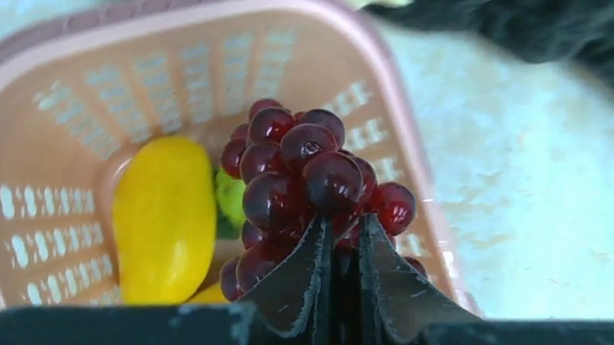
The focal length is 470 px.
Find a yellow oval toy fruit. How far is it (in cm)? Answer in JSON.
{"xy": [163, 207], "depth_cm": 29.6}
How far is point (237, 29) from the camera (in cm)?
21.4
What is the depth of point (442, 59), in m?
0.435
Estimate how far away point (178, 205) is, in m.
0.299
